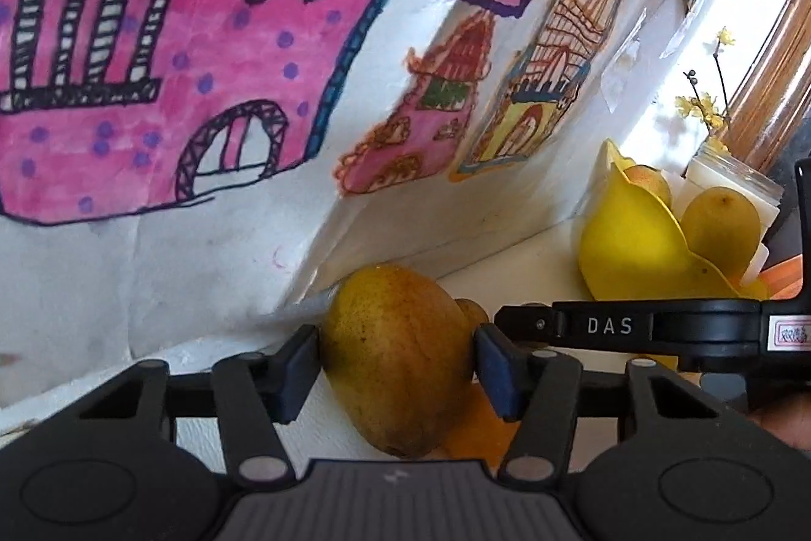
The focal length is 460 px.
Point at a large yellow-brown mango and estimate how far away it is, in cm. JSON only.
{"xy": [398, 365], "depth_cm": 12.4}
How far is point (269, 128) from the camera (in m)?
0.09
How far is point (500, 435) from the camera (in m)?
0.14
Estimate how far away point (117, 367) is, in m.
0.09
